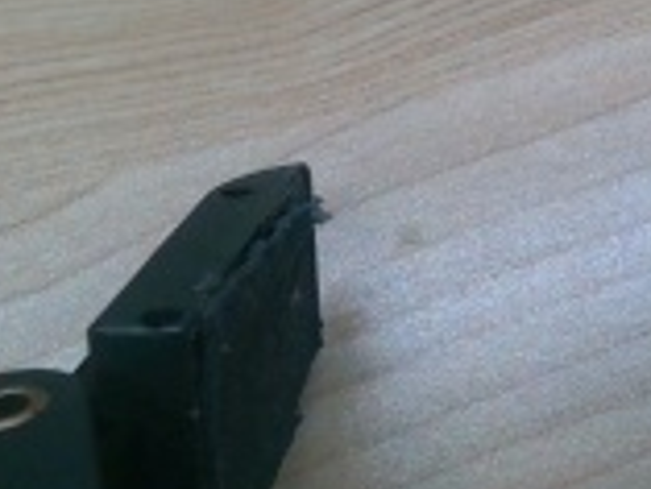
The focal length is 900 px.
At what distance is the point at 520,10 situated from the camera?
0.13 metres

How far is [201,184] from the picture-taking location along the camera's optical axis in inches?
4.84

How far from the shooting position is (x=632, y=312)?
105 millimetres

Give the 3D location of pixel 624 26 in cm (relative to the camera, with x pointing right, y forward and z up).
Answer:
(4.3, 12.4, 3.2)

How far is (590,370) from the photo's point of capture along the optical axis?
10.3cm

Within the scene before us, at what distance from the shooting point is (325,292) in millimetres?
113

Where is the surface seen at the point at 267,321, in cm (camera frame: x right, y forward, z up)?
(-0.5, 8.0, -0.7)

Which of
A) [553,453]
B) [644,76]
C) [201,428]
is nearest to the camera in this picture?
[201,428]

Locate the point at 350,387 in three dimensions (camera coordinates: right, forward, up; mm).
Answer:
(3, 107, -17)

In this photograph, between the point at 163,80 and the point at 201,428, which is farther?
the point at 163,80

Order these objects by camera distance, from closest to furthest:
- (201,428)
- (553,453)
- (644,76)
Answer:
(201,428) → (553,453) → (644,76)

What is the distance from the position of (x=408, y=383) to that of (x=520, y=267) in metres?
0.02

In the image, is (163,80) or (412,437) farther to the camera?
(163,80)

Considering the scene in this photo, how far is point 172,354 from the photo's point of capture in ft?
0.22

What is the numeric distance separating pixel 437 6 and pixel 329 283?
4.7cm

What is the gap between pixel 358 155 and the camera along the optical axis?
0.398ft

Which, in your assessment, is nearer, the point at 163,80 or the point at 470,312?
the point at 470,312

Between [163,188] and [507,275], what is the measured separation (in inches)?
1.84

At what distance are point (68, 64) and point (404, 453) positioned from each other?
7.4 cm

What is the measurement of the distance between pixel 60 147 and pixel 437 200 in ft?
0.17

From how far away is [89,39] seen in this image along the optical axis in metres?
0.14

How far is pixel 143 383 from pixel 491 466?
0.05 meters

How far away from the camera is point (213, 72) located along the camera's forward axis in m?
0.13
